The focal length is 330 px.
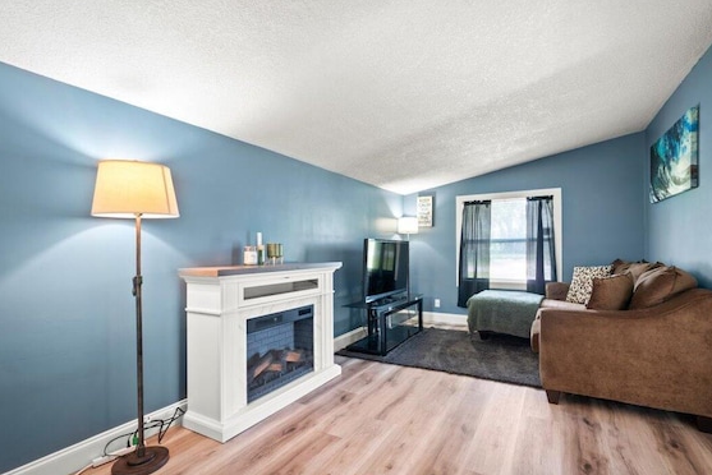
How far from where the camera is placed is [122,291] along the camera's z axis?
1954mm

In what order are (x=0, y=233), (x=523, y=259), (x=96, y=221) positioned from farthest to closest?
(x=523, y=259)
(x=96, y=221)
(x=0, y=233)

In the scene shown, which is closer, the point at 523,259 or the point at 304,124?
the point at 304,124

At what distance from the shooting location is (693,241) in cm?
235

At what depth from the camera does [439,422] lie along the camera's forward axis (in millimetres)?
2095

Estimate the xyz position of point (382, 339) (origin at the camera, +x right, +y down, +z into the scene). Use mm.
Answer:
(288, 1048, 3384)

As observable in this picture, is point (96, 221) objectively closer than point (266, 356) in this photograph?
Yes

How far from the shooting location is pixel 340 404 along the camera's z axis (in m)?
2.39

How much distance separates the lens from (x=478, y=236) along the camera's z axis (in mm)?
4581

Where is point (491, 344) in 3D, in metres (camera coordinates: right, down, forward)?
(1.58, 1.23, 3.72)

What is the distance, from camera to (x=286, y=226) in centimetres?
306

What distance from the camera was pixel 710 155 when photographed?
6.85 ft

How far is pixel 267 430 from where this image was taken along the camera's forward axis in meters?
2.07

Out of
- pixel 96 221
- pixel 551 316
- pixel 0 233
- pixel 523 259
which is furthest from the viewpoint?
pixel 523 259

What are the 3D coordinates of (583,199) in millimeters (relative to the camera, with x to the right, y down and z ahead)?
(2931, -486, 4060)

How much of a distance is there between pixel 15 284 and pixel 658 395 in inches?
141

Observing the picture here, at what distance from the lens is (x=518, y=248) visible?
14.5ft

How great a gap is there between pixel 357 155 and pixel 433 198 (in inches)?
81.4

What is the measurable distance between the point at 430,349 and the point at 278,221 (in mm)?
2112

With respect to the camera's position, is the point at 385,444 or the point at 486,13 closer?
the point at 486,13

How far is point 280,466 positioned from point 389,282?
2.45 meters

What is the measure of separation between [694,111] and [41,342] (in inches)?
170

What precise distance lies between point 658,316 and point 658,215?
6.06 ft
